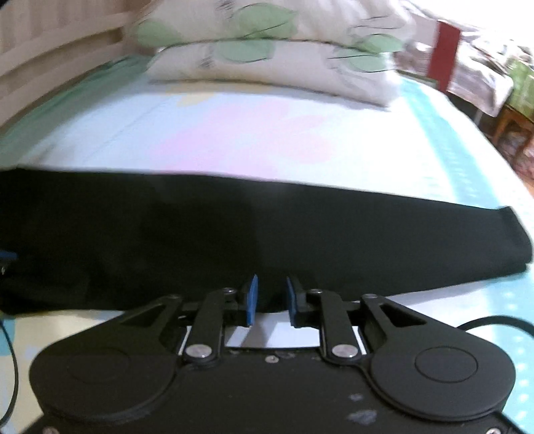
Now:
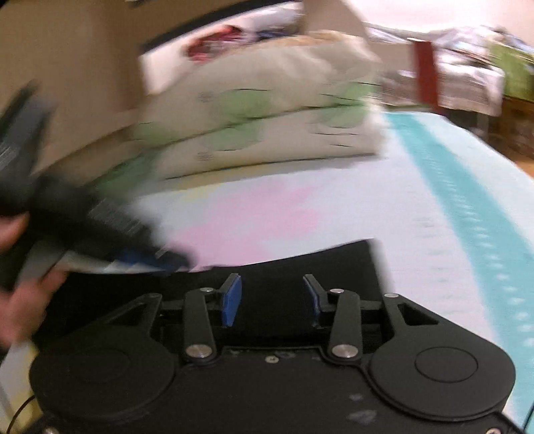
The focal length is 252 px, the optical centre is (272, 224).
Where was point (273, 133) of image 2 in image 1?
[286, 56]
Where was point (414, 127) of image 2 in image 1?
[419, 95]
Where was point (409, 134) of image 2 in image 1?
[416, 100]
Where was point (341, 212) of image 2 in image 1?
[351, 149]
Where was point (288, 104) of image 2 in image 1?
[310, 33]
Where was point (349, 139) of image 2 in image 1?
[364, 84]
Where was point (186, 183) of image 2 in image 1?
[177, 88]
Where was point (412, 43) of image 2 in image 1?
[440, 25]
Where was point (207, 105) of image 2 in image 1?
[222, 12]
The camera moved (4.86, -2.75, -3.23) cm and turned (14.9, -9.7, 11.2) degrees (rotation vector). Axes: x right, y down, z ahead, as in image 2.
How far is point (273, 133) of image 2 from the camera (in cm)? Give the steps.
Same point in image 1: (286, 56)
Lens distortion: too large to triangulate
Estimated depth ≈ 52.4 cm
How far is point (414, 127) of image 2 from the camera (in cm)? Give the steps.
Same point in image 1: (419, 95)
Lens distortion: too large to triangulate
Estimated depth ≈ 63.3 cm
